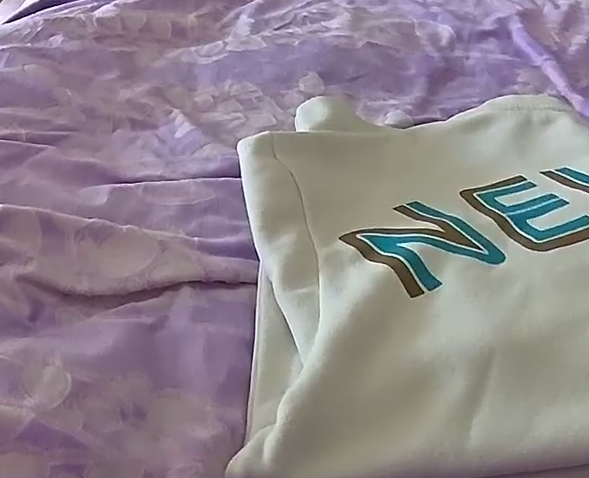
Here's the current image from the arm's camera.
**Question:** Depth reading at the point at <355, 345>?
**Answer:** The point at <355, 345> is at a depth of 10.8 inches.

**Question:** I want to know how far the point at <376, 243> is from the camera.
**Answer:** Looking through the camera, the point at <376, 243> is about 13.4 inches away.

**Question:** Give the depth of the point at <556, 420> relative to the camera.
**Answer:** The camera sees the point at <556, 420> at a depth of 9.4 inches.

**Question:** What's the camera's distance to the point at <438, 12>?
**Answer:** The distance between the lens and the point at <438, 12> is 27.0 inches.

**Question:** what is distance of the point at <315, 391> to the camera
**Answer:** From where the picture was taken, the point at <315, 391> is about 10.0 inches away.

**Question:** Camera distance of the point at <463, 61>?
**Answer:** From where the picture was taken, the point at <463, 61> is about 23.6 inches away.

